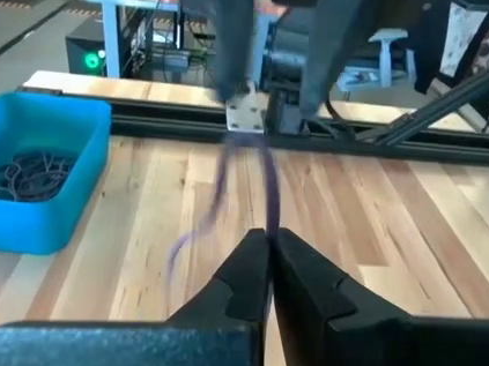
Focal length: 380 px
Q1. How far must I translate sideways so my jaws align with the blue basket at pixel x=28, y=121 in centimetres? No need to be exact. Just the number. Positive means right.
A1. -26

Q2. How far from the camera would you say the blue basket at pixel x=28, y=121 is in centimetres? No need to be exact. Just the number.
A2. 44

